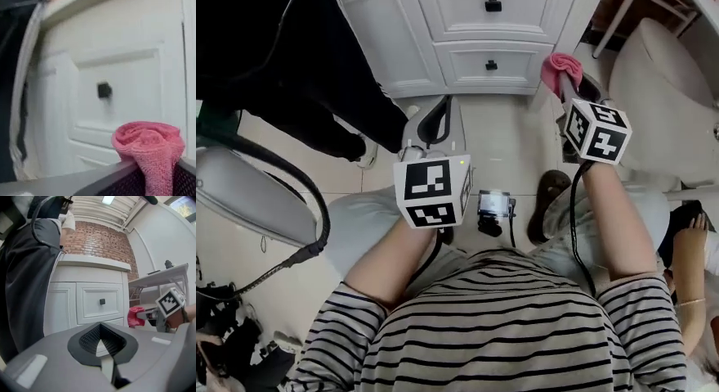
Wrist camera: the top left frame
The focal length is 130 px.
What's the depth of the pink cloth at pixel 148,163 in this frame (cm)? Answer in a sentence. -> The camera sees the pink cloth at pixel 148,163 at a depth of 8.2 centimetres.
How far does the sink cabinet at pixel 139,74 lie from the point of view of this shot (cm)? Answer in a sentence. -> From the lens, the sink cabinet at pixel 139,74 is about 23.2 centimetres away.
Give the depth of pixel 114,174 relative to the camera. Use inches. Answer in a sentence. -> The estimated depth of pixel 114,174 from the camera is 3.4 inches.
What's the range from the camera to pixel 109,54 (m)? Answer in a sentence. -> Pixel 109,54 is at a depth of 0.276 metres.
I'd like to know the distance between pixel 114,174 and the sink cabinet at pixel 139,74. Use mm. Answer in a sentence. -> The actual distance between pixel 114,174 and the sink cabinet at pixel 139,74 is close to 185 millimetres.
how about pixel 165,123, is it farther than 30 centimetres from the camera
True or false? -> false
